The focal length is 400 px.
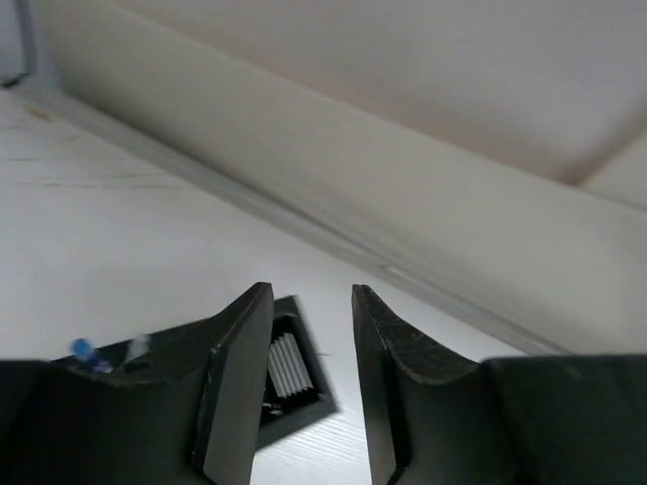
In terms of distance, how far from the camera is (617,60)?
0.318m

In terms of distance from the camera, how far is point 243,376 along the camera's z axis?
99 millimetres

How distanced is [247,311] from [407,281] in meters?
0.516

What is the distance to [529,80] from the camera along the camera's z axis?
1.143 ft

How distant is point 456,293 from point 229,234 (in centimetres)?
36.9

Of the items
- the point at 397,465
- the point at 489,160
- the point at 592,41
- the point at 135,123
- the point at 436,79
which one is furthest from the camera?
the point at 135,123

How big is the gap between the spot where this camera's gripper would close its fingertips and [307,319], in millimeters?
356

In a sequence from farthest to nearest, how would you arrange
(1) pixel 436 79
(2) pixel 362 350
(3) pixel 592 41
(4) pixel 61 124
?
(4) pixel 61 124, (1) pixel 436 79, (3) pixel 592 41, (2) pixel 362 350

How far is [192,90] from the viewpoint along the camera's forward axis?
0.451 m

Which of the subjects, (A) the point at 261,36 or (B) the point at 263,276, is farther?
(B) the point at 263,276

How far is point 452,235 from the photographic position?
0.526 metres

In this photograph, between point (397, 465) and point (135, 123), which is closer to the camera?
point (397, 465)

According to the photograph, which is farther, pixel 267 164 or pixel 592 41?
pixel 267 164

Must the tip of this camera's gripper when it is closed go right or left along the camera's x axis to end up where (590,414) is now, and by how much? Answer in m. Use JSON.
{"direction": "right", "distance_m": 0.027}

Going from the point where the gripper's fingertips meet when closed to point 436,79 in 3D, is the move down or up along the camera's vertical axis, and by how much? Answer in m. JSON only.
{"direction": "up", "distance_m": 0.175}

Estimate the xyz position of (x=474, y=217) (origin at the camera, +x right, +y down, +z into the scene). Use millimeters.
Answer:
(183, -38, 488)

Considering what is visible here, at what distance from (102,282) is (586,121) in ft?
1.649

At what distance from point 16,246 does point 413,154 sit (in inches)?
16.45

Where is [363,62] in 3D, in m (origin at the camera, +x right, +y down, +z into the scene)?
(0.035, -0.177, 0.375)

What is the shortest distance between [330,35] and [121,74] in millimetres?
266

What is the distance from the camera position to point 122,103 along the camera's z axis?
1.647 ft

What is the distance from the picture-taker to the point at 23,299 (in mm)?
372

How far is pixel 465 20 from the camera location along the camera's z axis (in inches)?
12.71

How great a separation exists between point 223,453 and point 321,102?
1.259ft

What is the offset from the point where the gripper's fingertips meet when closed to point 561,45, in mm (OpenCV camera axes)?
(198, -182, 170)

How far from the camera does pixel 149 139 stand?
1.695 ft

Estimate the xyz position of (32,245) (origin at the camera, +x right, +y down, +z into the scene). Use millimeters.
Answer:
(-297, -3, 395)
